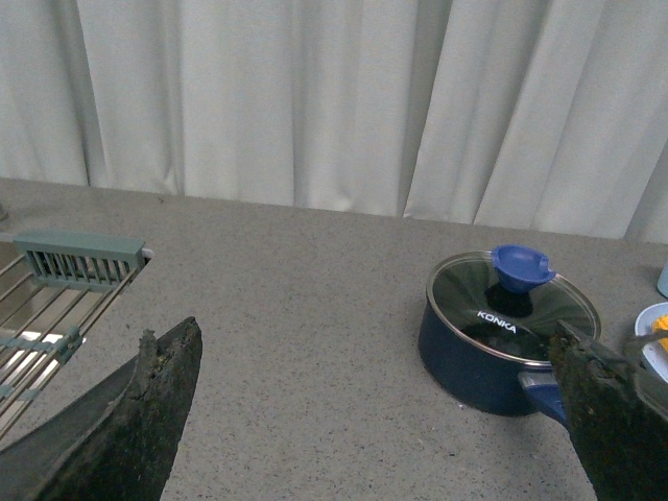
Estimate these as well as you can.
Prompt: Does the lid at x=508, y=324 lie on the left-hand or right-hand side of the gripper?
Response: Right

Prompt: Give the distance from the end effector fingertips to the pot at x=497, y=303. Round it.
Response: 34 cm

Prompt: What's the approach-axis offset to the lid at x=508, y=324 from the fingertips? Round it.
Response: 22 cm

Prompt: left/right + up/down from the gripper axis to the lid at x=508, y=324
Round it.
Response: Right by 15 cm, then down by 18 cm

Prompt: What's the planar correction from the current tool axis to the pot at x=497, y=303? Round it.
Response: Right by 15 cm, then down by 17 cm

